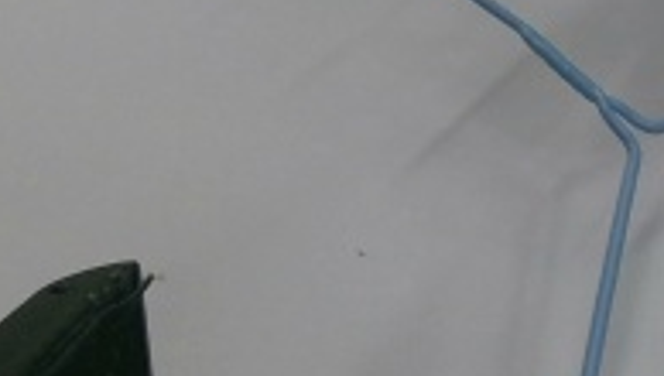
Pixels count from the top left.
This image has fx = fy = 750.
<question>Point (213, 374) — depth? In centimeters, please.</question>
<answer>23.2 centimeters</answer>
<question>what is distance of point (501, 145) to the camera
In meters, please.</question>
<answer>0.293 meters</answer>
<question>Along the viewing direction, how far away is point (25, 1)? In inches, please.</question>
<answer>15.0 inches</answer>
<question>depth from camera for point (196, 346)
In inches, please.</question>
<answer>9.4 inches</answer>
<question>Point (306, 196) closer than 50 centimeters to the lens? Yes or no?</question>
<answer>yes</answer>
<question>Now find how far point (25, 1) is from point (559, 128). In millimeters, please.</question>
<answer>262 millimeters</answer>
